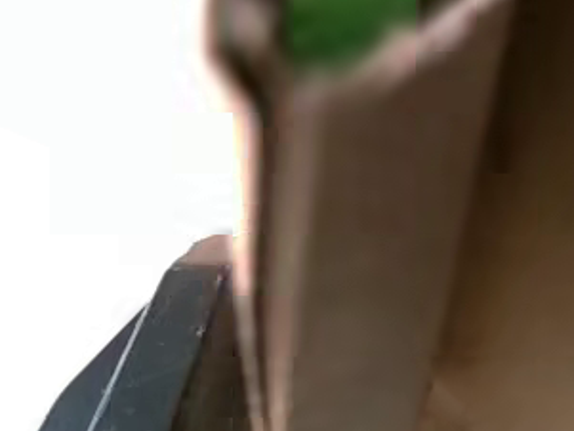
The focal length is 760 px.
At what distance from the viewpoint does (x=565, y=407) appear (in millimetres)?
68

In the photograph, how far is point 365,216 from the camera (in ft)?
0.18

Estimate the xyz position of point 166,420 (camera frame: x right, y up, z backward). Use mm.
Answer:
(-10, -17, -65)

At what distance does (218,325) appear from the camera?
73mm

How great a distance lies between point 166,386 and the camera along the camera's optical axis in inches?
2.64

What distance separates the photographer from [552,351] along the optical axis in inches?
2.50

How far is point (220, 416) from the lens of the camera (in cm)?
7.2

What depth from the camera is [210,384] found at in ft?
0.23

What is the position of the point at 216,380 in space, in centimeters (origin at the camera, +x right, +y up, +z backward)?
(-0.6, -1.5, -7.1)

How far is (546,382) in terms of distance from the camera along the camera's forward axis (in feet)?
0.22

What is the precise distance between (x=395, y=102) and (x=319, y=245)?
13 millimetres

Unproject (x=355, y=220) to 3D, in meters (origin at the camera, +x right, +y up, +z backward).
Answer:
(0.005, 0.000, -0.056)

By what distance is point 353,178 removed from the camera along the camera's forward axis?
53mm
